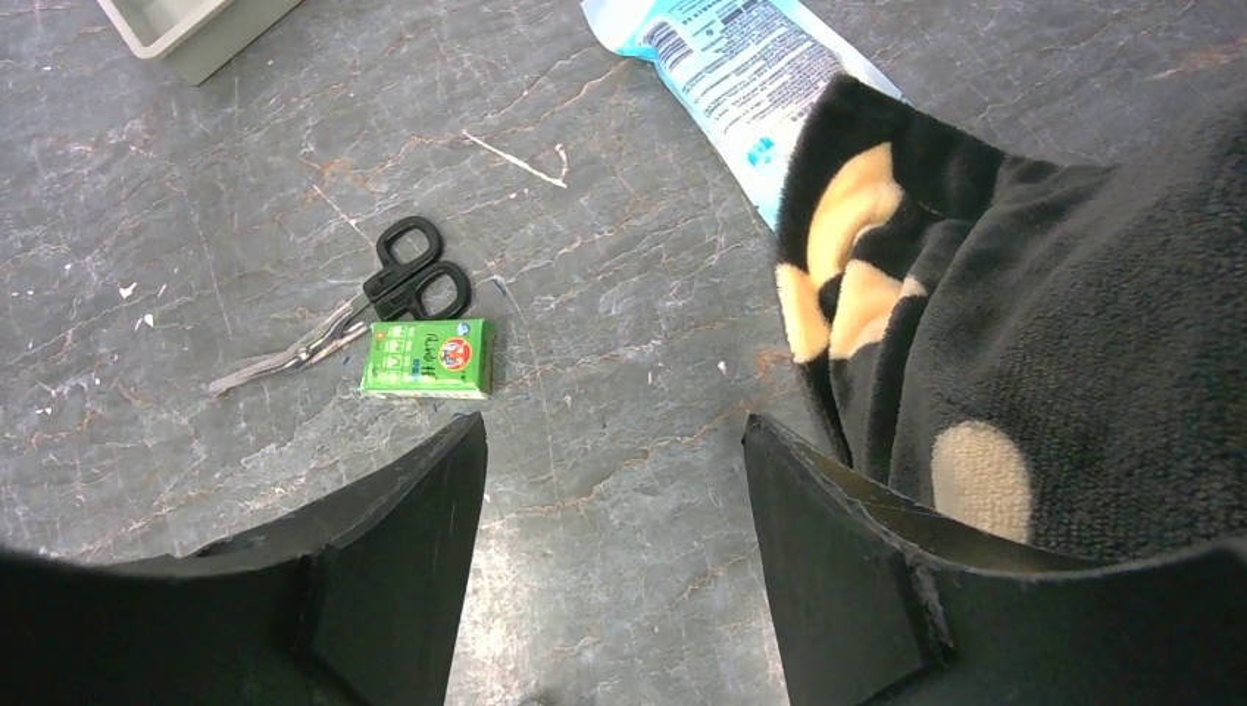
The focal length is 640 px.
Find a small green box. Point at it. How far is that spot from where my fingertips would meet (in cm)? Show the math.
Where the fingertips would meet: at (613, 426), depth ≈ 15.0 cm
Small green box: at (430, 356), depth ≈ 29.1 cm
Forward = object depth − fingertip depth = 29.1 − 15.0 = 14.1 cm
Right of the fingertips ≈ -8.6 cm
Down from the fingertips ≈ -1.6 cm
Straight-line distance = √(forward² + right² + down²) = √(14.1² + (-8.6)² + (-1.6)²) = 16.6 cm
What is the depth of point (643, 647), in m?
0.266
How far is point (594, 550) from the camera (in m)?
0.279
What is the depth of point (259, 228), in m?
0.348
